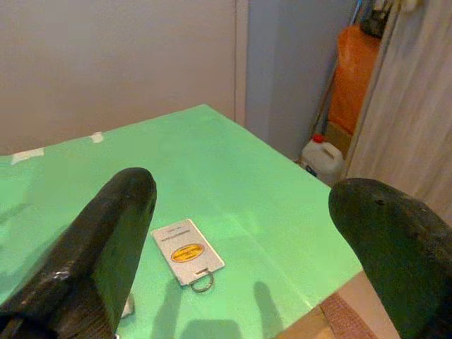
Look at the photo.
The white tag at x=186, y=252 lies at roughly 0.296 metres from the camera.
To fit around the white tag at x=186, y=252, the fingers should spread 0.046 metres.
